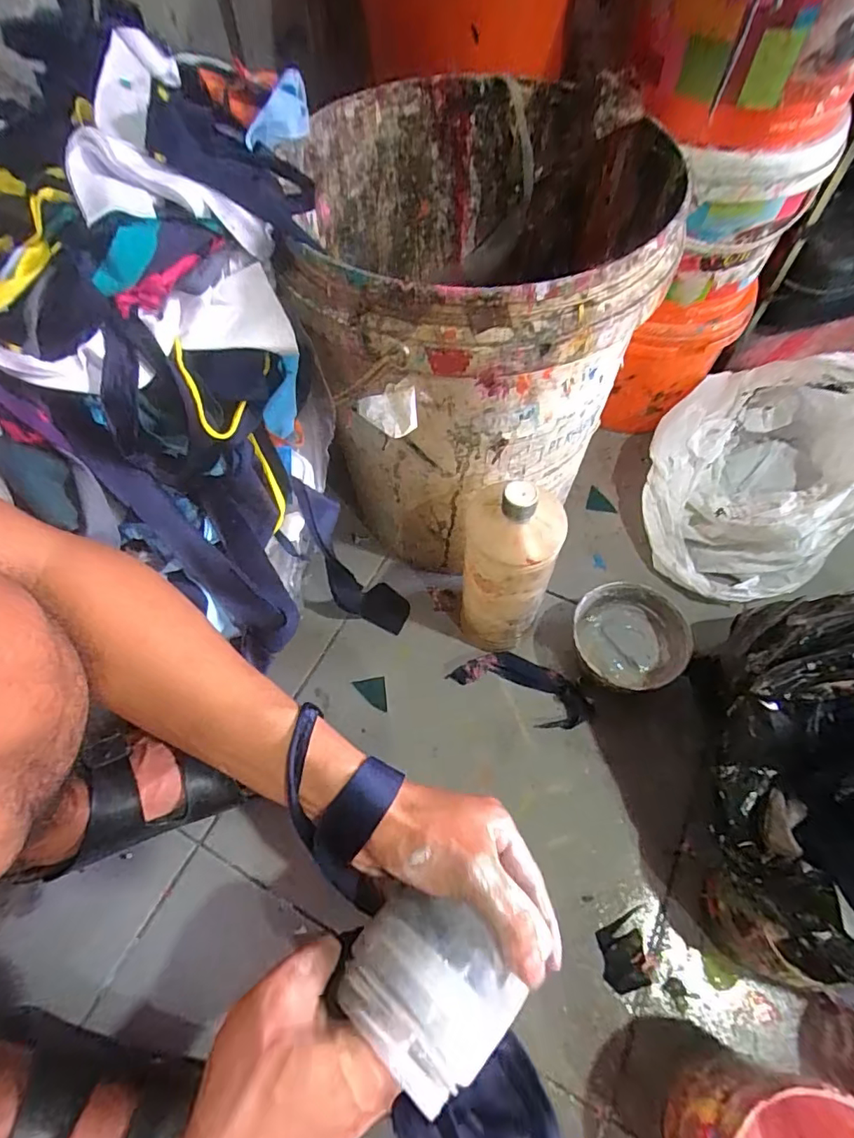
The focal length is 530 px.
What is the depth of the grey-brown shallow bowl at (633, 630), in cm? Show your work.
Edges: (573, 637), (693, 637)
Actual span ~ 12.6 cm
Apparent span = 693 - 573 = 120 px
Distance from the camera = focal length * actual span / apparent span = 530 * 12.6 / 120 = 55.6 cm
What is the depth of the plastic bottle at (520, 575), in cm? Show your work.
Edges: (516, 480), (509, 650)
Actual span ~ 16.2 cm
Apparent span = sqrt((516 - 509)**2 + (650 - 480)**2) = 170 px
Distance from the camera = focal length * actual span / apparent span = 530 * 16.2 / 170 = 50.5 cm
